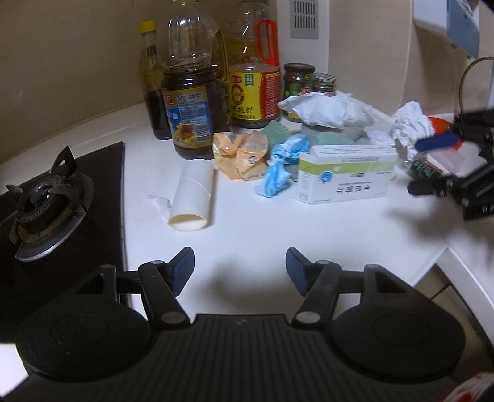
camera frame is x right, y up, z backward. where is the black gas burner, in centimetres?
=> (-29.2, -0.9, -25.0)
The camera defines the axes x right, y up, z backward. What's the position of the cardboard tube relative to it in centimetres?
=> (-5.7, -0.3, -26.3)
